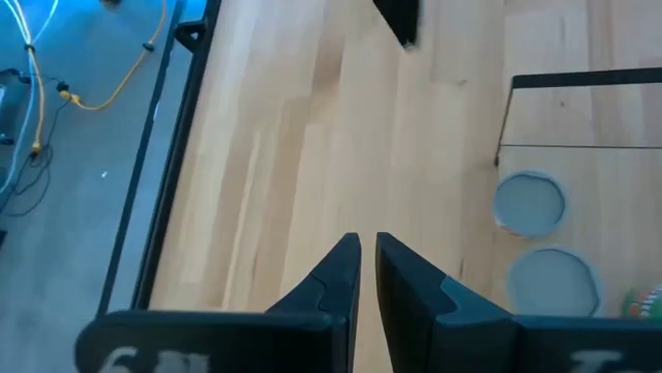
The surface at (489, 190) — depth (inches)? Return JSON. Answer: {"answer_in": 16.0}
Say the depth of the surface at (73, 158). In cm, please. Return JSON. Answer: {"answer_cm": 215.5}
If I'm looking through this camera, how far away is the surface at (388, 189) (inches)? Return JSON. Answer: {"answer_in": 17.9}
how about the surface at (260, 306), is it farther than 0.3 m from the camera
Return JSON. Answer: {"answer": true}
